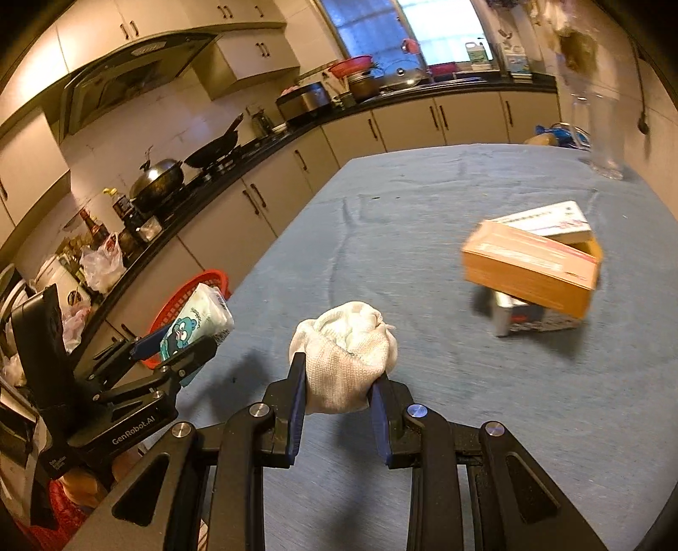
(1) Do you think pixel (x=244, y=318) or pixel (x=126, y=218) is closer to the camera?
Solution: pixel (x=244, y=318)
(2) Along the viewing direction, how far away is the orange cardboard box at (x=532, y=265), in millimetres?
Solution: about 133 mm
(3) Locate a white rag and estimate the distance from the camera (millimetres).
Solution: (x=345, y=365), 104 mm
